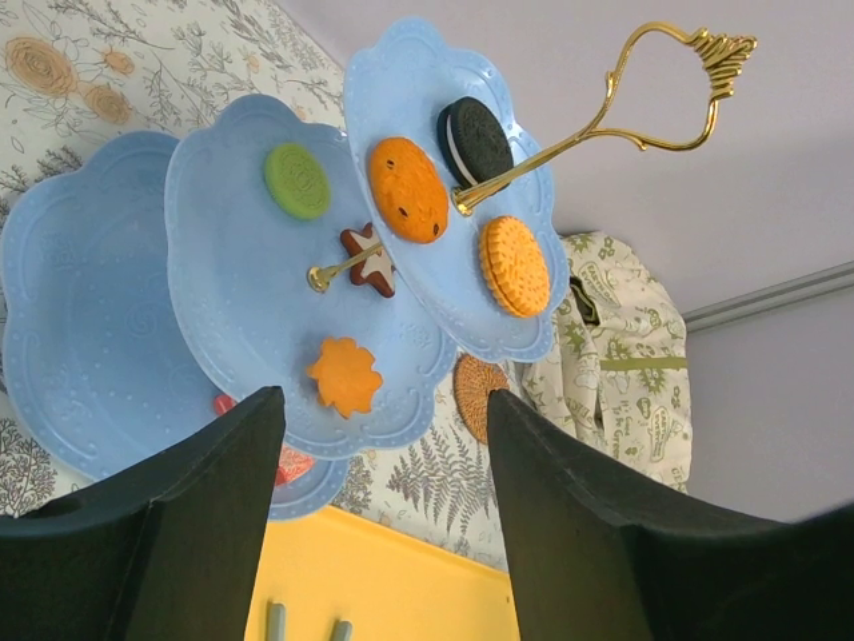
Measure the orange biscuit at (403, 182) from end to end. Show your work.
True size ≈ 4.3 cm
Edges: (382, 140), (432, 240)
Size in the image = sqrt((432 - 382)^2 + (240 - 140)^2) = 112 px
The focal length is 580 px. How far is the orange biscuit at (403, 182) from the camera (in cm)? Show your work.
Depth = focal length * true size / size in the image = 580 * 4.3 / 112 = 22.3 cm
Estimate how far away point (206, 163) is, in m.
0.271
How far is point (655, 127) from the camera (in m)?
0.659
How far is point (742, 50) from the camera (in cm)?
18.3
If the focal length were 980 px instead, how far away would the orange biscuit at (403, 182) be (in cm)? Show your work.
Depth = focal length * true size / size in the image = 980 * 4.3 / 112 = 37.6 cm
